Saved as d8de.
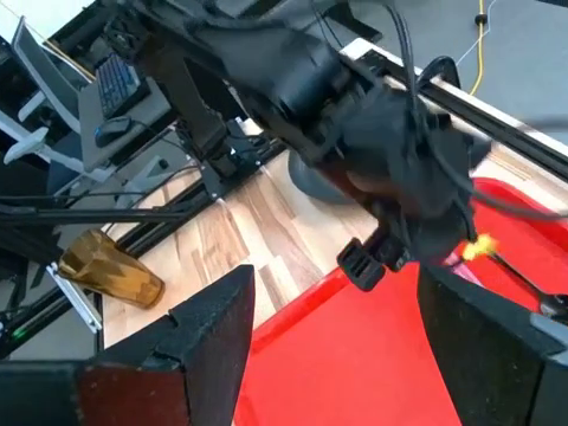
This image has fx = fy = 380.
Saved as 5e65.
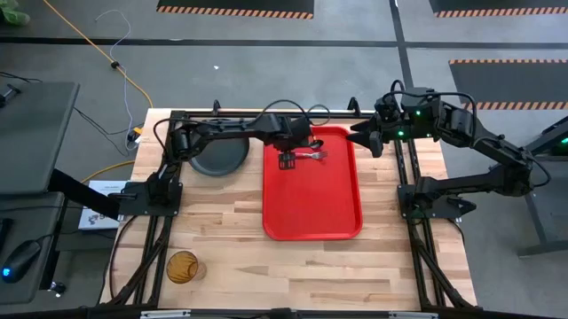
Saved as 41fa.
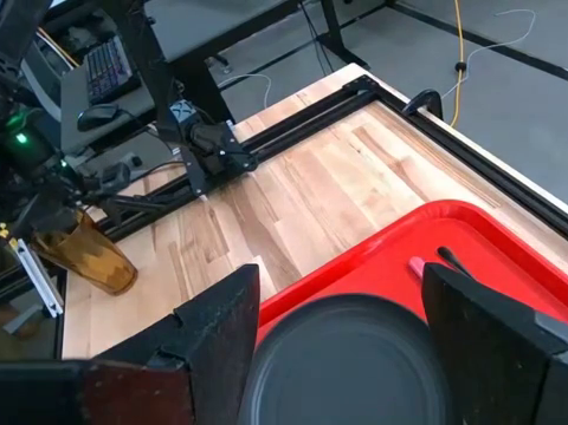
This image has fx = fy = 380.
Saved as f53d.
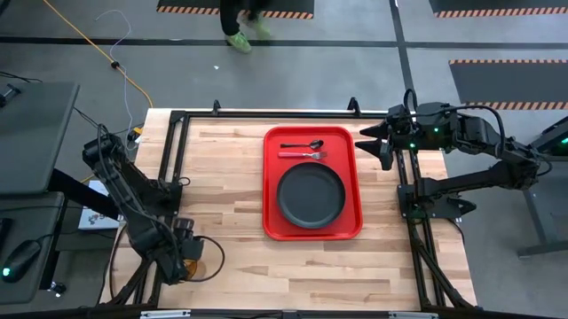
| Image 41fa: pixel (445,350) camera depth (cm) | 8.9 |
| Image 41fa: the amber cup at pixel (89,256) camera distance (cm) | 64.4 |
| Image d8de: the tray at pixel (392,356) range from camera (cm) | 44.8 |
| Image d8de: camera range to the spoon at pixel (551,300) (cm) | 39.0 |
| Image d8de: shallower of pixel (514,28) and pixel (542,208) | pixel (542,208) |
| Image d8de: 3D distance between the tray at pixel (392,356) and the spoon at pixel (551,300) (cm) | 18.4 |
